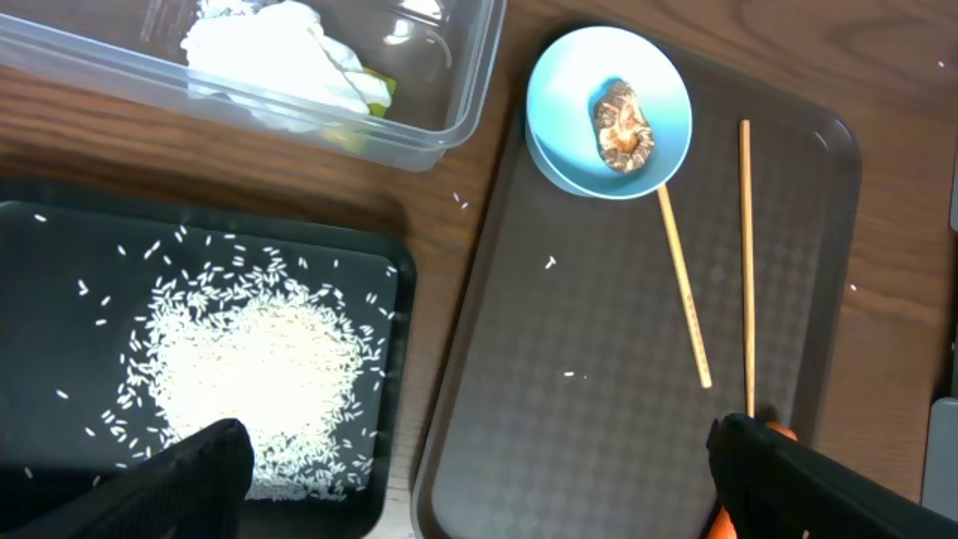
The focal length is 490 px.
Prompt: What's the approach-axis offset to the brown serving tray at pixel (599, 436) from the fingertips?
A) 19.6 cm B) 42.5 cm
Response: A

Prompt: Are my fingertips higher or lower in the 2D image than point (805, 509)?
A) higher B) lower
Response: A

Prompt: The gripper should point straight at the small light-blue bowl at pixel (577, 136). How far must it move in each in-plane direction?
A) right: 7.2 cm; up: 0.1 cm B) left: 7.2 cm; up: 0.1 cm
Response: A

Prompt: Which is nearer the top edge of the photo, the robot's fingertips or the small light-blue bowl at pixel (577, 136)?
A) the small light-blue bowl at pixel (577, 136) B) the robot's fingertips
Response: A

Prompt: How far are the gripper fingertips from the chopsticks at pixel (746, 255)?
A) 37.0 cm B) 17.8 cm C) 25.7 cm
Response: A

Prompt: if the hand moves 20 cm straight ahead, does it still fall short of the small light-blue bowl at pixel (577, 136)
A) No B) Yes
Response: B

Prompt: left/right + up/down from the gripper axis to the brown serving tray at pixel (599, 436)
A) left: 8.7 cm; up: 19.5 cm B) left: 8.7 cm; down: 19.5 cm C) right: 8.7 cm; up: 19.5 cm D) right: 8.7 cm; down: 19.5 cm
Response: D

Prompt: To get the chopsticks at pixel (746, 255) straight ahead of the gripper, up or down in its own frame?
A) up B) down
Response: B

